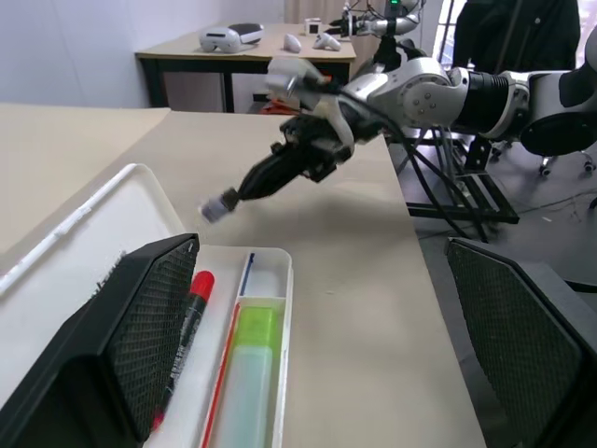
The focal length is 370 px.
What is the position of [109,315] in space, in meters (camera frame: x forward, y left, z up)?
(0.061, 0.032, -0.015)

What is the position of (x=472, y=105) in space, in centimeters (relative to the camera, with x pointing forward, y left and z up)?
(34.8, -16.6, 11.4)

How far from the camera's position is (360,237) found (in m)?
0.351

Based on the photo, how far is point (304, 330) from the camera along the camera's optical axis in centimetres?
25.7

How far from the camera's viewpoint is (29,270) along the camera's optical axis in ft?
0.565

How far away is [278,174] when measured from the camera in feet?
1.146

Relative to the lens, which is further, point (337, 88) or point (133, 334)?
point (337, 88)

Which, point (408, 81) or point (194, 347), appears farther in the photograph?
point (408, 81)

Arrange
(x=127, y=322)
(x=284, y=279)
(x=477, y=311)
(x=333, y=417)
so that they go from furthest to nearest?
(x=284, y=279), (x=333, y=417), (x=477, y=311), (x=127, y=322)

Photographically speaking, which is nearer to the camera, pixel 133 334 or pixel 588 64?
pixel 133 334

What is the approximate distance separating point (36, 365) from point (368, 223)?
13.16 inches

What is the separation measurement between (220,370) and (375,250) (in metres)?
0.178

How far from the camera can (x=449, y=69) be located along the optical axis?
357mm

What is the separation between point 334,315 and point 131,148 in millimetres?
415

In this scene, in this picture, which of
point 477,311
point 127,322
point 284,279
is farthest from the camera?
point 284,279

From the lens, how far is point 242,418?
0.645 feet

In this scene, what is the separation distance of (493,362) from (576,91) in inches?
12.95

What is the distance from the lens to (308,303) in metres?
0.279

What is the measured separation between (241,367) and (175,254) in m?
0.152

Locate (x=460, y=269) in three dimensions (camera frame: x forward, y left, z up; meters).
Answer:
(0.097, -0.043, -0.012)

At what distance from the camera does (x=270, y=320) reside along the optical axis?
0.810 ft

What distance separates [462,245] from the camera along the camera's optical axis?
9.9cm

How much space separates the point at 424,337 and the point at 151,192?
0.752ft
